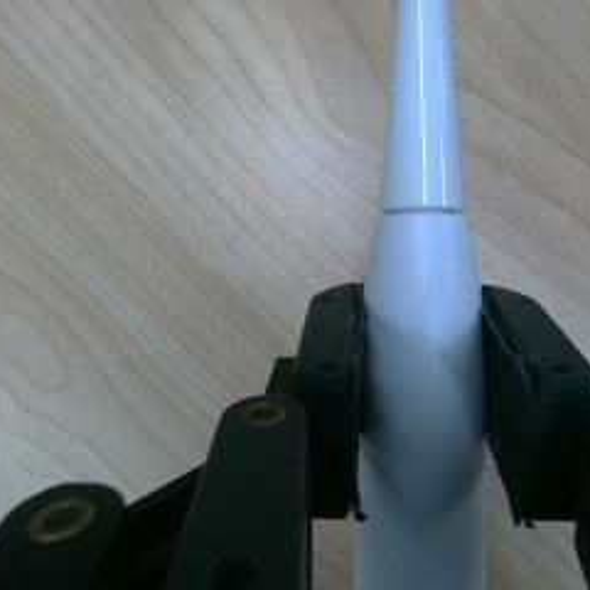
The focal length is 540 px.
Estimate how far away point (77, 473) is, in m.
0.128
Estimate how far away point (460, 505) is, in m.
0.094
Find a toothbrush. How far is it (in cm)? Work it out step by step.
Position in the image: (421, 456)
Endpoints: (364, 293), (477, 297)
Size in pixels = sqrt((477 - 364)**2 + (297 - 293)**2) = 113 px
Actual size ~ 2.0 cm
Distance = focal length * actual size / size in pixels = 540 * 2.0 / 113 = 9.6 cm
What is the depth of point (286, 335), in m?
0.130
